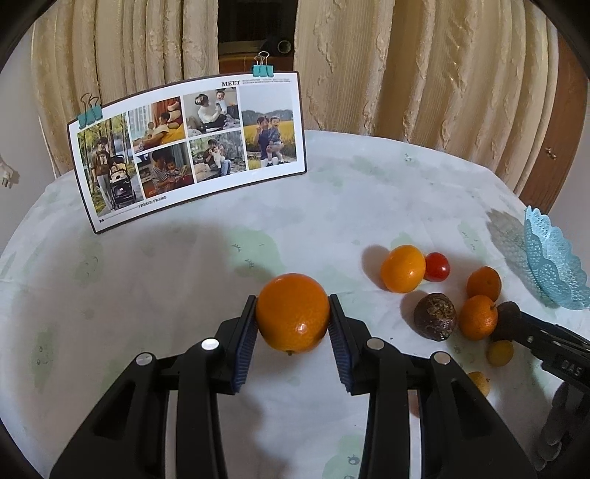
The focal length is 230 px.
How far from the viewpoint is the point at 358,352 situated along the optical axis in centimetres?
7.2

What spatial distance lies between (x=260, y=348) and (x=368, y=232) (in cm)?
15.4

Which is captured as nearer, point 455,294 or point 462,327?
point 462,327

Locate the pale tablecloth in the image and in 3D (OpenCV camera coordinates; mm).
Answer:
(148, 280), at (-127, 33, 168)

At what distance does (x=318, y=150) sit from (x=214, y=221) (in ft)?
0.70

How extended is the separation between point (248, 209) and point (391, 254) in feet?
0.50

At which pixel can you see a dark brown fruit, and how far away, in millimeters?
(435,316), 138 millimeters

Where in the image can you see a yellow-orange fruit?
[403, 268]

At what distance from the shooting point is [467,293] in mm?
174

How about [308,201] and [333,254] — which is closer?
[333,254]

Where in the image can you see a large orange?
(293, 311)

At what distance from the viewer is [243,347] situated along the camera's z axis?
0.256 feet

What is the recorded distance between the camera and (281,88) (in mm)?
233

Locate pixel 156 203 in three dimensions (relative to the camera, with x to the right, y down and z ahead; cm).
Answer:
(-15.7, -4.6, 22.7)

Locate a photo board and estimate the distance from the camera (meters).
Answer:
(192, 147), 0.221 meters

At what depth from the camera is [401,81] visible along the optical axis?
46.0 centimetres

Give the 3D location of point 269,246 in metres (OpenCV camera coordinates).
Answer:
(-0.021, 0.003, 0.204)

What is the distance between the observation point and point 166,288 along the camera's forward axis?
6.51 inches

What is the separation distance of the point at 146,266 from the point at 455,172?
0.55m

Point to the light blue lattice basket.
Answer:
[553, 269]

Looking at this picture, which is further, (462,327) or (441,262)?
(441,262)

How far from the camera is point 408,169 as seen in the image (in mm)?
342

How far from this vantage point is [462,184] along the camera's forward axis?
0.34 metres
